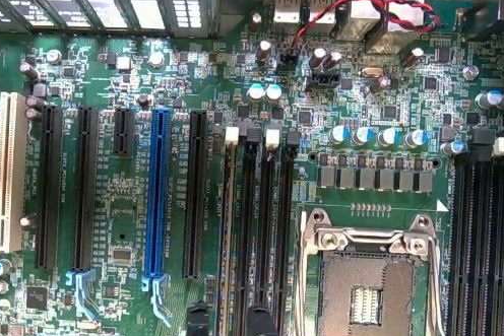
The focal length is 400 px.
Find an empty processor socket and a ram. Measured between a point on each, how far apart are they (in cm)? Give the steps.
Empty processor socket: pixel (369, 298), depth ≈ 21.4 cm
Ram: pixel (227, 263), depth ≈ 21.6 cm
Gap in the image plane ≈ 7.9 cm
Depth gap = 21.6 − 21.4 = 0.2 cm
Total distance = √(gap in the image plane² + depth gap²) = √(7.9² + 0.2²) = 7.9 cm
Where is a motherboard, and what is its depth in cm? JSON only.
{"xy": [115, 212], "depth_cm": 22.3}
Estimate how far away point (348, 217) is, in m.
0.216
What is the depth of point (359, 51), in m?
0.216
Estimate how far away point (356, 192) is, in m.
0.216
